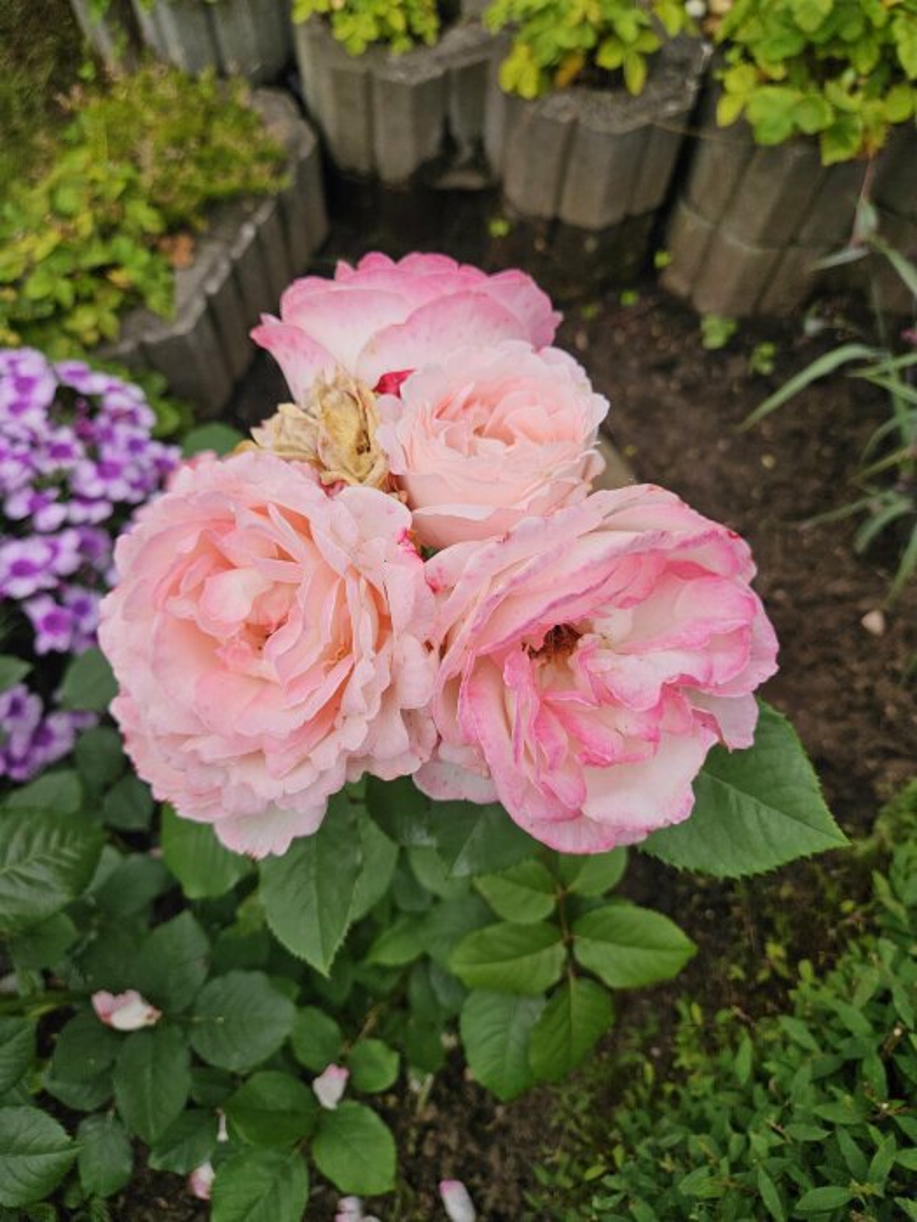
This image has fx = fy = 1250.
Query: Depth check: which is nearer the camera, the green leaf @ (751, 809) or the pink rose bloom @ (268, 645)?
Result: the pink rose bloom
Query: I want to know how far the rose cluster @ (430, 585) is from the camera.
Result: 303 mm
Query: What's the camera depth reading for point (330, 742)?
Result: 300 mm
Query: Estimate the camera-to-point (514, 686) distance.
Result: 295 mm
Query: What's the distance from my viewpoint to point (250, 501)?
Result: 305 mm
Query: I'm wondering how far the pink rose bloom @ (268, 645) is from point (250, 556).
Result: 23 mm
